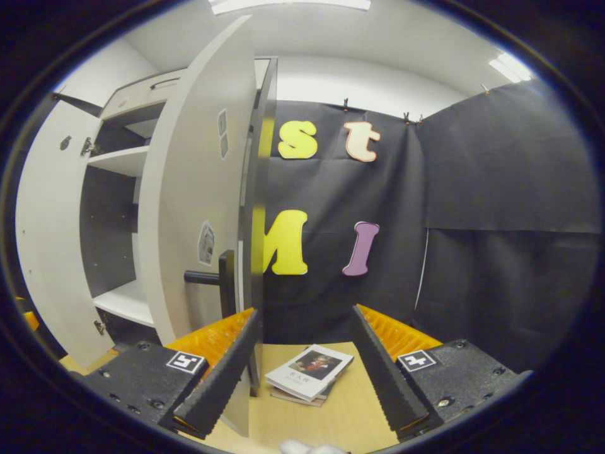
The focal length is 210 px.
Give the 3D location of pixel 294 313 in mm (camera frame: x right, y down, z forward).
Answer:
(-37, 473, 896)

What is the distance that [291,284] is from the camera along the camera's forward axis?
2.923 ft

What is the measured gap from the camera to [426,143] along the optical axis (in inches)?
35.78

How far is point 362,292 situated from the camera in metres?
0.93

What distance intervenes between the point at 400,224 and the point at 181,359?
103.6 cm

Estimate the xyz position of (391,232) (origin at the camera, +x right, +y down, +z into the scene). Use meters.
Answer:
(0.439, 0.028, 0.932)

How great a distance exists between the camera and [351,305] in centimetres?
92.9

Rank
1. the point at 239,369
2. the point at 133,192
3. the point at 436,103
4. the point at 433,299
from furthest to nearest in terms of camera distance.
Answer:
1. the point at 436,103
2. the point at 433,299
3. the point at 133,192
4. the point at 239,369

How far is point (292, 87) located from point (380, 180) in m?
0.84

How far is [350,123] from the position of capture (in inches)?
36.88

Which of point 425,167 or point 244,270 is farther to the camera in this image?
point 425,167

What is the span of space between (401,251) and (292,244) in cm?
55.2

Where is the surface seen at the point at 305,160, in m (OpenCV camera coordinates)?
(0.015, -0.358, 0.911)

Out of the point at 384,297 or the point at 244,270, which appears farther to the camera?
the point at 384,297

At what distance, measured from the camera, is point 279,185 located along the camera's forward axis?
0.89 metres

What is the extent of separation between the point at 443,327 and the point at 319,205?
94.2cm

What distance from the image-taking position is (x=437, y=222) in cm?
85.8

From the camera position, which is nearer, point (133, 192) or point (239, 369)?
point (239, 369)

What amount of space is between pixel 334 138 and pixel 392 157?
328 mm

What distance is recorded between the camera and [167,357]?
56mm

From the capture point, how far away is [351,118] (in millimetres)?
950

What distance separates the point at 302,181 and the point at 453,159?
0.78 m

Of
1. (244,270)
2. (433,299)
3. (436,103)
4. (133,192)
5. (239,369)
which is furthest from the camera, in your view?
(436,103)
